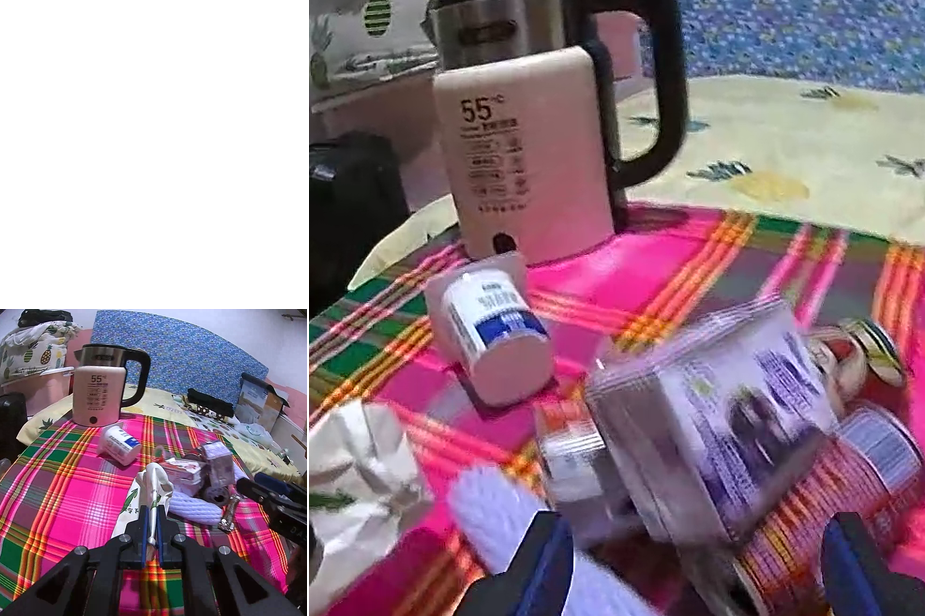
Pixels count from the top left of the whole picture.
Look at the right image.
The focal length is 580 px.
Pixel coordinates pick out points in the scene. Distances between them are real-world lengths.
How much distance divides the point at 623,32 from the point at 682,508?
150.0cm

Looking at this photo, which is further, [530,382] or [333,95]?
[333,95]

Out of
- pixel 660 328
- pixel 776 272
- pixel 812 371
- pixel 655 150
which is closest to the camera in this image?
pixel 812 371

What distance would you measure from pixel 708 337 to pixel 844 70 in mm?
1312

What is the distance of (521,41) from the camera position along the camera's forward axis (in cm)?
37.8

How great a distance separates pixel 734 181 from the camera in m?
0.77

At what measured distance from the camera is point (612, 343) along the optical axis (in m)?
0.34

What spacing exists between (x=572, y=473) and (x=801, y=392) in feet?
0.26

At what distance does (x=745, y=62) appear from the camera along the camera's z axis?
1.34 m

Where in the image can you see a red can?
[827, 503]

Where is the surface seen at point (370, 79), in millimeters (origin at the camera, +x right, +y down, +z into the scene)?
(-470, -437, 966)

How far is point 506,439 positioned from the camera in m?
0.28

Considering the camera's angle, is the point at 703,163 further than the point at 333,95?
No

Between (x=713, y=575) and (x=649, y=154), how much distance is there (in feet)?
1.09

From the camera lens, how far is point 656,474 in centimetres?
15.5

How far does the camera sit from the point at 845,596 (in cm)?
9.0

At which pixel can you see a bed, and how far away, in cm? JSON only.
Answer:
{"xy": [856, 157], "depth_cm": 85.7}

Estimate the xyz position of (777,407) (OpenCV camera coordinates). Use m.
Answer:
(0.048, 0.030, 0.169)

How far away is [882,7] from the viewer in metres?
1.10
